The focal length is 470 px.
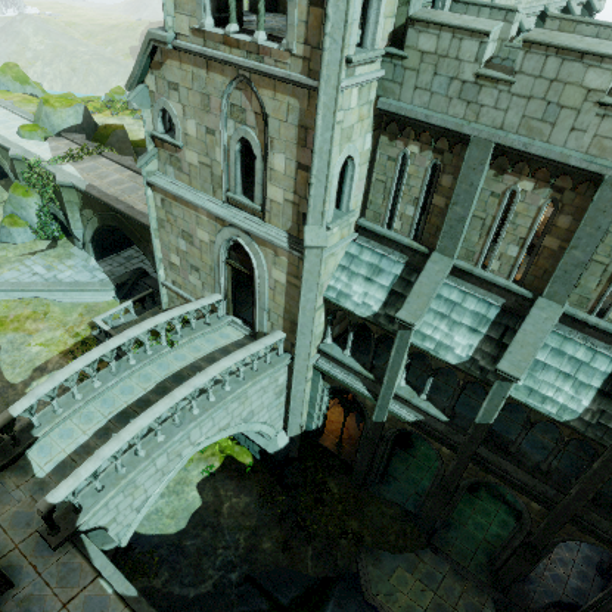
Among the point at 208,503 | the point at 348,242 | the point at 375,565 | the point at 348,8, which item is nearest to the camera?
the point at 348,8

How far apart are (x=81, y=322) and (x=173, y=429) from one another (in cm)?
1600

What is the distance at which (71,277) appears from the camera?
28011 mm

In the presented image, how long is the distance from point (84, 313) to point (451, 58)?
75.5 ft

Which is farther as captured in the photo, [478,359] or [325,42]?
[478,359]

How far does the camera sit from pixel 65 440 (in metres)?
13.3

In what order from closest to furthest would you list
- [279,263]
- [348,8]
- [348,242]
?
[348,8] → [279,263] → [348,242]

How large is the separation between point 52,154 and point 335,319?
897 inches

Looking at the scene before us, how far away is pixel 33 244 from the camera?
3030cm

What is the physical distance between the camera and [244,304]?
19.4 m

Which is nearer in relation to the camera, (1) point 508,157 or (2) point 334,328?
(1) point 508,157

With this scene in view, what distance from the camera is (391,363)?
15.8 metres

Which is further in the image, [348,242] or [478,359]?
[348,242]

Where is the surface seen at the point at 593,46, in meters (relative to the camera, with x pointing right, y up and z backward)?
(5.87, 5.23, -10.47)

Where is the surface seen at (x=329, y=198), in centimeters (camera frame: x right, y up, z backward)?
(66, 303, -1409)

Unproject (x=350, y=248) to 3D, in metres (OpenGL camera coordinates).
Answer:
(1.47, 1.86, -16.34)

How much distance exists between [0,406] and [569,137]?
80.8 ft

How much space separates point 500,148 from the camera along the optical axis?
12356mm

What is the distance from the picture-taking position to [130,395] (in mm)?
14677

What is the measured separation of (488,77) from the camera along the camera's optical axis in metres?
11.7

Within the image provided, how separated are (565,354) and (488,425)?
303cm

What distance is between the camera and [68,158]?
95.6ft

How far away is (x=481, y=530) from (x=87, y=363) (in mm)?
16511
